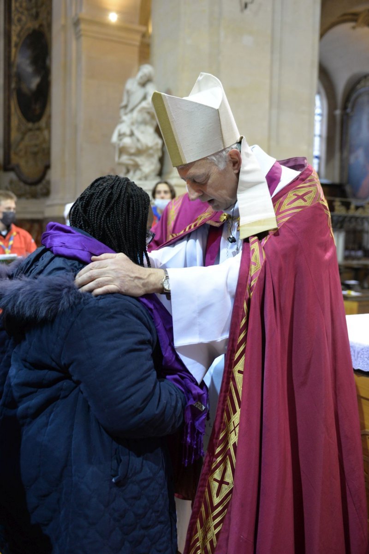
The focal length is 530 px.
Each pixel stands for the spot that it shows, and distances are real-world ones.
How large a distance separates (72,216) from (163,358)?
0.48 metres

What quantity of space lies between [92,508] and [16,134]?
11791 mm

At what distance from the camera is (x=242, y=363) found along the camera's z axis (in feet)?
5.46

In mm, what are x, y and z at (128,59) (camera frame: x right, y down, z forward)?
(-916, -3576, 8781)

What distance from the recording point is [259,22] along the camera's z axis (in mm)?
5969

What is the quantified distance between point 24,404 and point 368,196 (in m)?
17.8

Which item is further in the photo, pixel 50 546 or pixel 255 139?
pixel 255 139

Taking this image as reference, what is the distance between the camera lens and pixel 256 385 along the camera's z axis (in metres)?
1.65

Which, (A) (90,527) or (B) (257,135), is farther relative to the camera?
(B) (257,135)

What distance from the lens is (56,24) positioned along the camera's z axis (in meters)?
9.19

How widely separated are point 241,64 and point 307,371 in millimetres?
5033

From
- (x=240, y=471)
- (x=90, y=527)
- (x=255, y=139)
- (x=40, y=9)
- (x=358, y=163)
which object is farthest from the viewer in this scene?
(x=358, y=163)

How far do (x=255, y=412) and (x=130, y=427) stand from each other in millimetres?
493

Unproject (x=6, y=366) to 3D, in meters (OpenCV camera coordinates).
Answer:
(-0.49, 0.25, 1.47)

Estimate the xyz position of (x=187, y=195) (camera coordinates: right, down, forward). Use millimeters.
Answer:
(13, -359, 2365)

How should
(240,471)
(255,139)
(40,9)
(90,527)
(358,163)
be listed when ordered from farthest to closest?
(358,163), (40,9), (255,139), (240,471), (90,527)

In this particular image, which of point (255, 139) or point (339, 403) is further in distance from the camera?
point (255, 139)

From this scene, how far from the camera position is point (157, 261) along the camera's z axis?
6.93 ft

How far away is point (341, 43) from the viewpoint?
16.7m

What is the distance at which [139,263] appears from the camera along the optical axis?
1556mm

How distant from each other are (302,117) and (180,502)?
5.33 meters

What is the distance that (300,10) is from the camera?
20.3ft

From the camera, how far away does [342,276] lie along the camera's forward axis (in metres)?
12.1
